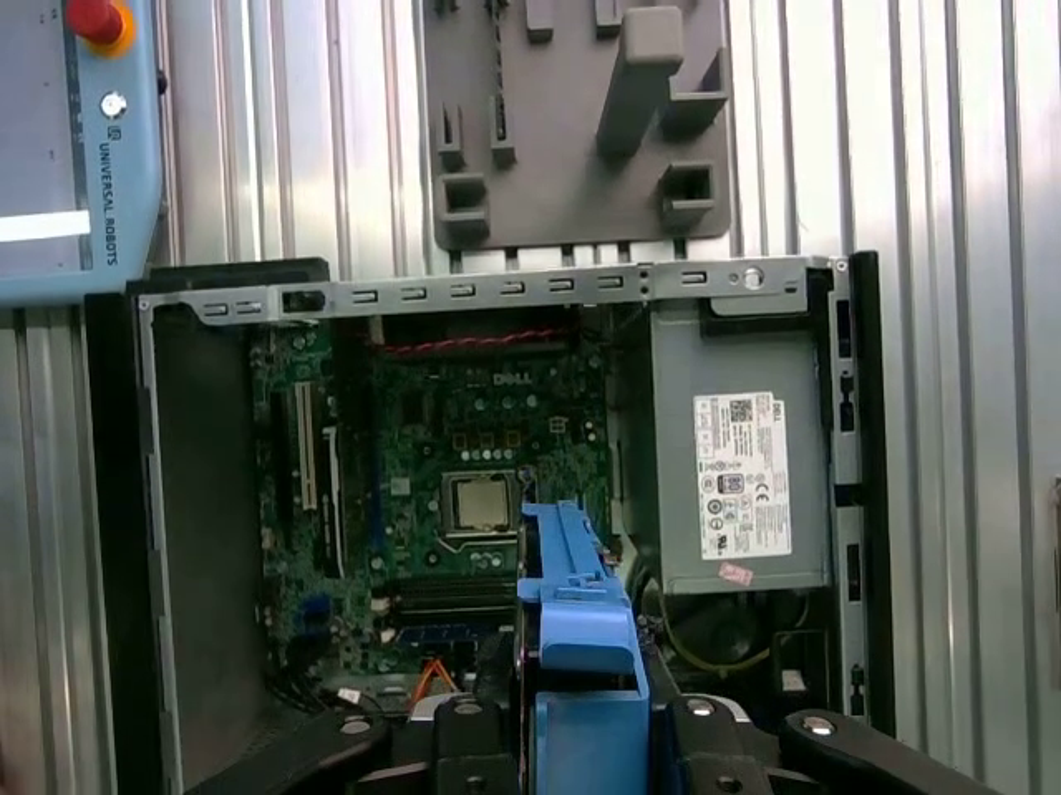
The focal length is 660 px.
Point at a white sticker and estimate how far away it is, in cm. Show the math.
Location: (741, 451)
Endpoints: (738, 395), (746, 557)
Size in the image = √((746 - 738)² + (557 - 395)²) = 162 px
Actual size ≈ 7.7 cm
Depth = focal length · actual size / size in the image = 660 · 7.7 / 162 = 31.4 cm
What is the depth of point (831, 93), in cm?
46.0
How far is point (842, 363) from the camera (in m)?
0.297
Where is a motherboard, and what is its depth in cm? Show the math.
Location: (403, 454)
Endpoints: (259, 503), (610, 488)
Size in the image = √((610 - 259)² + (503 - 488)²) = 351 px
Actual size ≈ 24.3 cm
Depth = focal length · actual size / size in the image = 660 · 24.3 / 351 = 45.7 cm
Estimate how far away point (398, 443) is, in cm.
45.2
